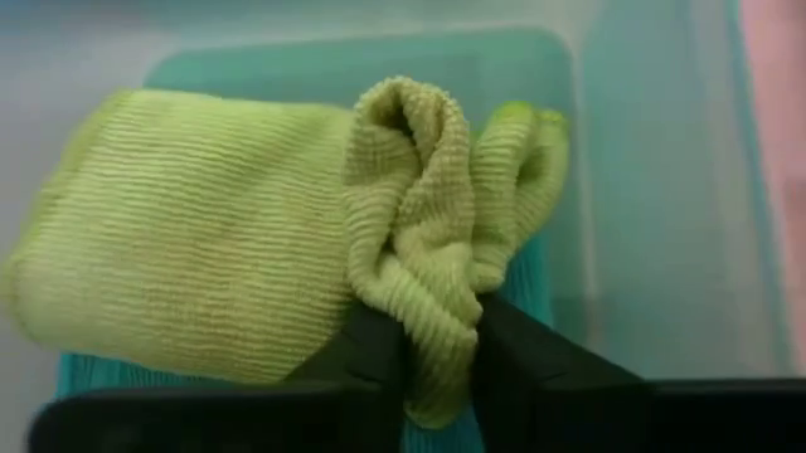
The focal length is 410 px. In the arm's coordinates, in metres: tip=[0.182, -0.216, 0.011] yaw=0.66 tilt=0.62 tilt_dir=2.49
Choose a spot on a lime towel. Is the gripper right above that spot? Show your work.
Lime towel: pixel (433, 239)
Going straight down, the gripper lands at: (440, 294)
Error right in the image ≈ 0.001 m
Error up in the image ≈ 0.009 m
Image right, in the arm's axes = (cos(yaw), sin(yaw)) = (cos(0.66), sin(0.66)) = (0.790, 0.613)
Image up, in the arm's axes = (-sin(yaw), cos(yaw)) = (-0.613, 0.790)
Move = error right * image right + error up * image up = 0.001 * (0.790, 0.613) + 0.009 * (-0.613, 0.790) = (-0.005, 0.008) m
Goal = tip + move = (0.182, -0.216) + (-0.005, 0.008) = (0.177, -0.208) m
Length of the move = sqrt((-0.005)^2 + 0.008^2) = 0.009 m
Lined up (within 0.02 m)? 0.009 < 0.02, so yes
